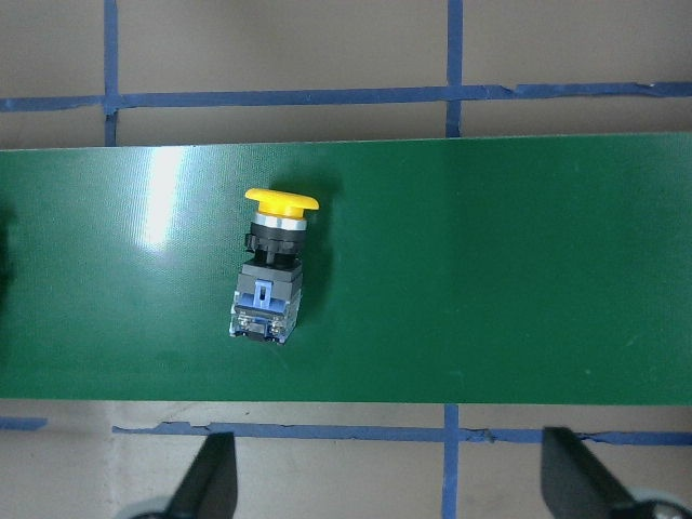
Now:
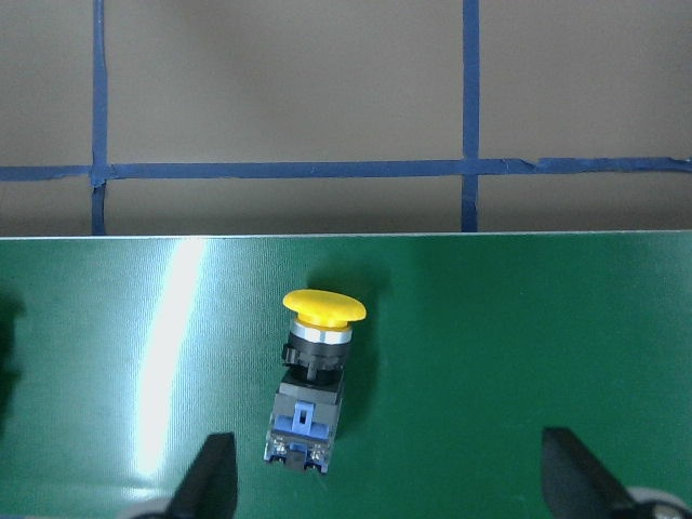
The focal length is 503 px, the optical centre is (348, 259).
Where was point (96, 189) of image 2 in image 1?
[109, 117]
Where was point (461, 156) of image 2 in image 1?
[445, 83]
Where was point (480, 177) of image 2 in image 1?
[463, 103]
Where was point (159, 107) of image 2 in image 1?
[167, 41]
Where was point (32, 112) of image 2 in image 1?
[48, 48]
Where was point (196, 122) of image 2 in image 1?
[201, 55]
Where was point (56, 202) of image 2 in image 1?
[72, 132]
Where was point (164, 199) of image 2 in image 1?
[173, 127]
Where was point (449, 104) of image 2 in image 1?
[434, 36]
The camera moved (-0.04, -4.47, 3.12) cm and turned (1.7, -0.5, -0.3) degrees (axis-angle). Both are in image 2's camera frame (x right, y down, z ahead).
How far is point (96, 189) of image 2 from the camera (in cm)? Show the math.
Same point in image 1: (109, 117)
Lens distortion: small
Without the rotation = (109, 117) rotated by (-1.7, 0.5, 0.3) degrees = (117, 132)
Parallax in y = 132 − 189 = -57 px
Pixels from centre = 132 − 259 = -127 px
Depth = (focal length × move down − pixels from centre × move ahead) ÷ parallax = (503 × (-4.47) − (-127) × 3.12) ÷ (-57) = (-2248.41 − (-396.24)) ÷ (-57) = -1852.17 ÷ (-57) = 32.5 cm
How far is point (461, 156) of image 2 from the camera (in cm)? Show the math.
Same point in image 1: (445, 83)
Lens distortion: small
Without the rotation = (445, 83) rotated by (-1.7, 0.5, 0.3) degrees = (449, 100)
Parallax in y = 100 − 156 = -56 px
Pixels from centre = 100 − 259 = -159 px
Depth = (focal length × move down − pixels from centre × move ahead) ÷ parallax = (503 × (-4.47) − (-159) × 3.12) ÷ (-56) = (-2248.41 − (-496.08)) ÷ (-56) = -1752.33 ÷ (-56) = 31.3 cm
